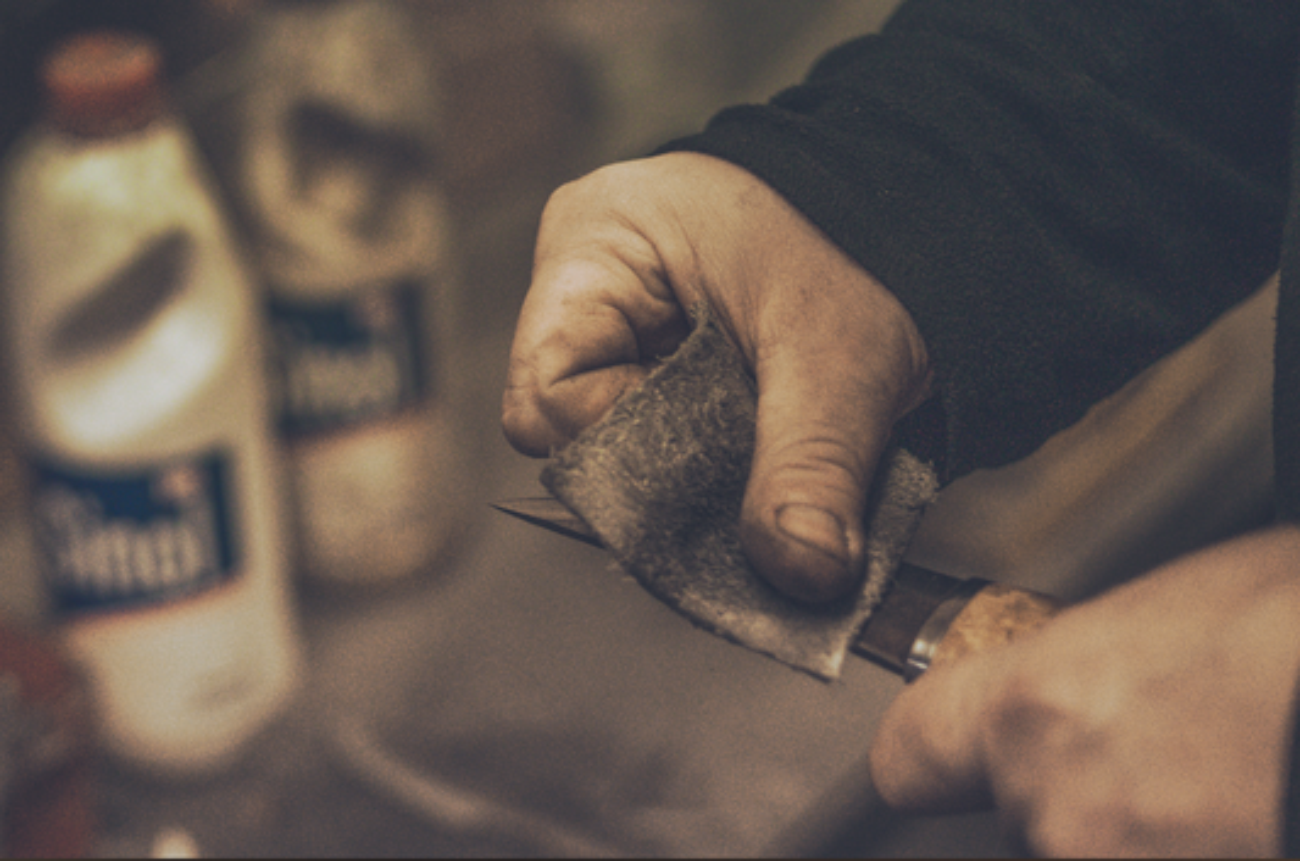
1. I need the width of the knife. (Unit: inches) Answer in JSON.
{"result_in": 0.9}
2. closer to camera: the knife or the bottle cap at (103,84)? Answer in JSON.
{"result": "knife"}
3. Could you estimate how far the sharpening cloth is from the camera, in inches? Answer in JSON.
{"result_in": 14.2}
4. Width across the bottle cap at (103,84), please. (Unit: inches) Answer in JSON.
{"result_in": 1.6}
